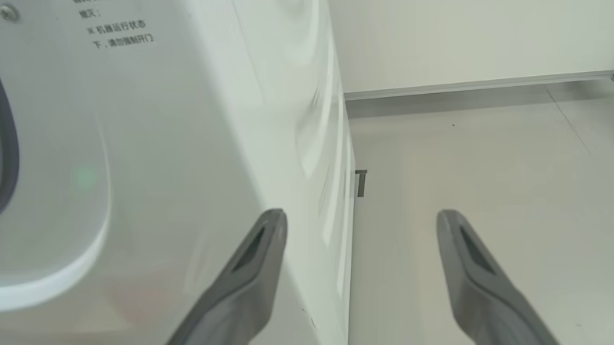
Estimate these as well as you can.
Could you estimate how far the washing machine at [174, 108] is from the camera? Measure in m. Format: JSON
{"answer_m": 0.202}

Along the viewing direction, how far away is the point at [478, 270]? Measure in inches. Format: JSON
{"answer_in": 3.2}

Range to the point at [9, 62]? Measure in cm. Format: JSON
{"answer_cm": 21.6}

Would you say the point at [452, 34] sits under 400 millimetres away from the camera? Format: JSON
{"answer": false}

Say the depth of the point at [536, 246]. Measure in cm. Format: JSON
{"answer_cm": 52.8}

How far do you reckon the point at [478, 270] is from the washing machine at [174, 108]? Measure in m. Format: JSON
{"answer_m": 0.168}

